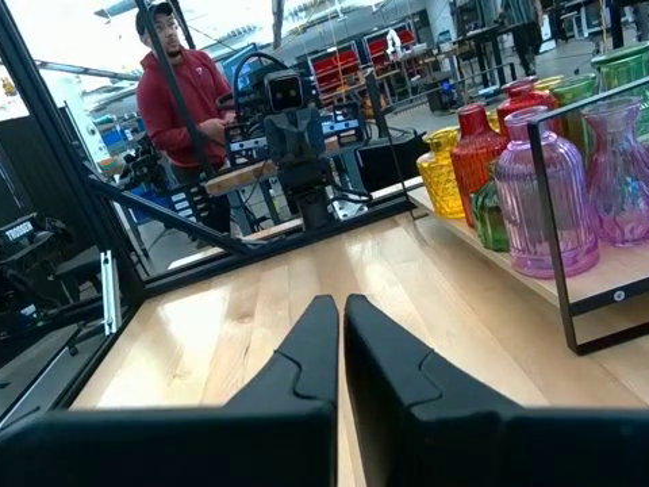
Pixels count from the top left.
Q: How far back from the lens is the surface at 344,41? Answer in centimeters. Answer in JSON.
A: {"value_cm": 368.5}
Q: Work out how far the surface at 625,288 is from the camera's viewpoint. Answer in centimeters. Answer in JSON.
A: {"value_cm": 31.9}
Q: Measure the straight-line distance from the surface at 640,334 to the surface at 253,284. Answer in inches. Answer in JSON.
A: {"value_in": 18.1}
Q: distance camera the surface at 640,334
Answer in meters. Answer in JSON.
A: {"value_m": 0.326}
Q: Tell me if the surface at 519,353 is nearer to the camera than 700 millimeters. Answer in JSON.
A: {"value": true}
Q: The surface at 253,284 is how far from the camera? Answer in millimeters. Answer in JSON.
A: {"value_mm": 645}
